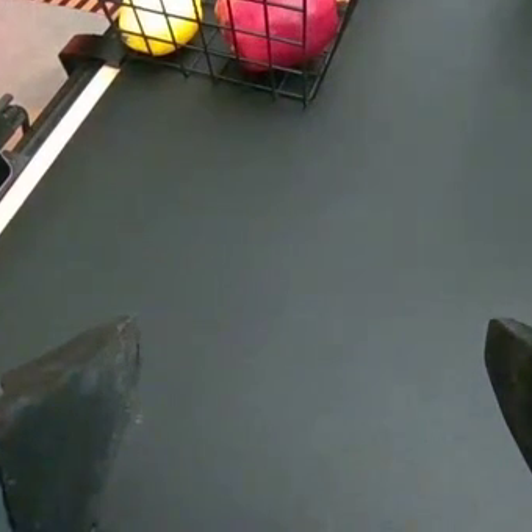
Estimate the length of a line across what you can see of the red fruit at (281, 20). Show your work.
Physical span: about 8.8 cm
Edge pixels: (218, 20), (337, 20)
Span in the image = 337 - 218 = 119 px
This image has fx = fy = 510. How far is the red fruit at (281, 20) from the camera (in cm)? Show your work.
Distance from the camera = focal length * physical span / span in the image = 510 * 8.8 / 119 = 37.7 cm
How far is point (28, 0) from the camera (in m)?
1.791
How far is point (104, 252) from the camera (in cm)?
33.1
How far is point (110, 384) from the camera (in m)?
0.091
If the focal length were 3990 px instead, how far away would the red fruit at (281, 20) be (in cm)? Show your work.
Distance from the camera = focal length * physical span / span in the image = 3990 * 8.8 / 119 = 295.1 cm
